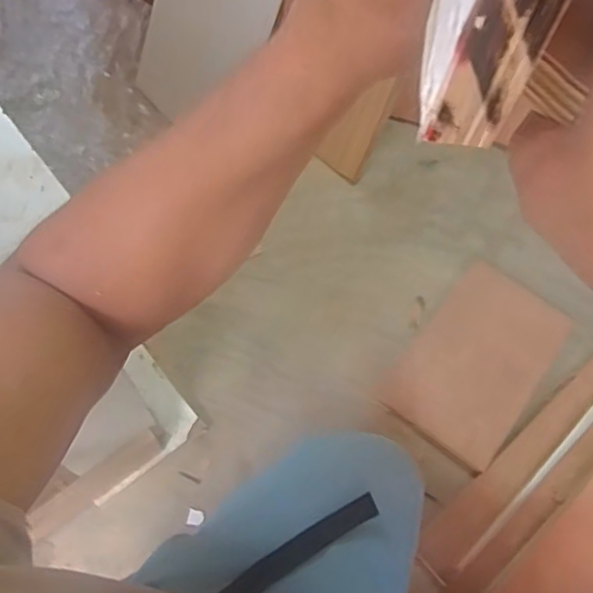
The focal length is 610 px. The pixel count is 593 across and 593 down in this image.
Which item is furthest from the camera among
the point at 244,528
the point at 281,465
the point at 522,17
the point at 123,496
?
the point at 123,496

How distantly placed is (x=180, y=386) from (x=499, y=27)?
35.18 inches

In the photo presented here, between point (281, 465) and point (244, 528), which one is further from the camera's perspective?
point (281, 465)

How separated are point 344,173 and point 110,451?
64.9 cm

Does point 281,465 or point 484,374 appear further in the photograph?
point 484,374

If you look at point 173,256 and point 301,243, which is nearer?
point 173,256

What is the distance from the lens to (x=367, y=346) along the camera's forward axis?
3.374 ft

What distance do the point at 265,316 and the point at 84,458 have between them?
0.370 meters

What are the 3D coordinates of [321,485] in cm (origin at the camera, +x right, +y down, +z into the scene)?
(2.7, 20.8, 66.9)

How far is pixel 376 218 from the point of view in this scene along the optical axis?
112.6 centimetres

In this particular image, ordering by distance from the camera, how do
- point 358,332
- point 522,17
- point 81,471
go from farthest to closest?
point 358,332, point 81,471, point 522,17

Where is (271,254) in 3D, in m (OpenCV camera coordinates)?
(-0.044, -0.074, 1.084)

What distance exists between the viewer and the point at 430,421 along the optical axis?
970 mm

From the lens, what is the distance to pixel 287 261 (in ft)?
3.540

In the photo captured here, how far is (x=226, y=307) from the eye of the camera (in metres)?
1.044

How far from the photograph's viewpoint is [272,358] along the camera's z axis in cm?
100.8

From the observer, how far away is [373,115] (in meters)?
1.064

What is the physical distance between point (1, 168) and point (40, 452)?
34.5 centimetres

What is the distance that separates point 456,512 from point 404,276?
0.403m

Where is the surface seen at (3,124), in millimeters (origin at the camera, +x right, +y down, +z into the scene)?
(-271, -160, 566)

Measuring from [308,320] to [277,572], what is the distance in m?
0.507

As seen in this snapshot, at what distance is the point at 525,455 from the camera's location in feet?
3.023

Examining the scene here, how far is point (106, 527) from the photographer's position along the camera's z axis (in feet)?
3.019
